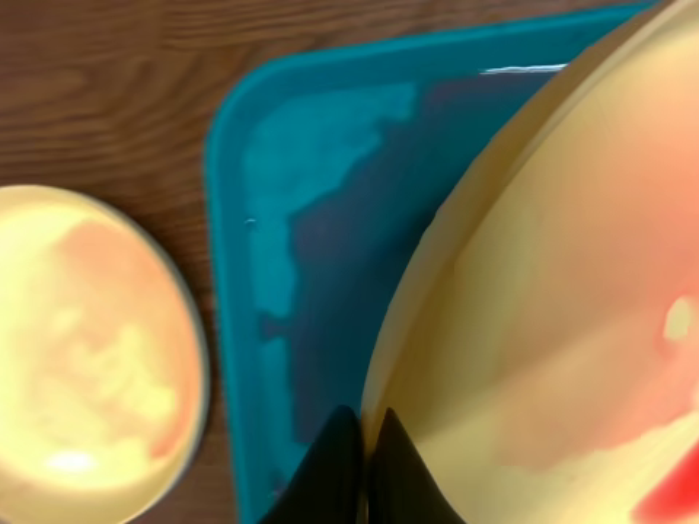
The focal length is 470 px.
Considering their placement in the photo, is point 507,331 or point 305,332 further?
point 305,332

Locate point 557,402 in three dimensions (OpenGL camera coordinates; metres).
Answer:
(0.049, -0.033, -0.109)

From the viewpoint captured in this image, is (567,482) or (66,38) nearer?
(567,482)

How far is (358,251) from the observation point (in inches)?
8.96

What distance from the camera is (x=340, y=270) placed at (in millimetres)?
230

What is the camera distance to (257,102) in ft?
0.74

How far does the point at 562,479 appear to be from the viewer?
11.7 cm

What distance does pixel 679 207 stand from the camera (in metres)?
0.10

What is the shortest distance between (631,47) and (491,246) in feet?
0.15

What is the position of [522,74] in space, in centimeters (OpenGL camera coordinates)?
(7.7, 8.3, -20.8)

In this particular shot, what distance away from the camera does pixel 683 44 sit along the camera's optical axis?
9.1 cm

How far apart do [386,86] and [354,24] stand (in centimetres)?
3.5

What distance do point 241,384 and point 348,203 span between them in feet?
0.34

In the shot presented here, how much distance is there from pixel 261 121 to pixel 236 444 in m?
0.16

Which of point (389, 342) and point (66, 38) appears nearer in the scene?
point (389, 342)

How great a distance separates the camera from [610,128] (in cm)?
9.3

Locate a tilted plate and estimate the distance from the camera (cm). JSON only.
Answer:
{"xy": [594, 262], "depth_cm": 10.1}

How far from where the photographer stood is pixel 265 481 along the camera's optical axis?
0.797 feet
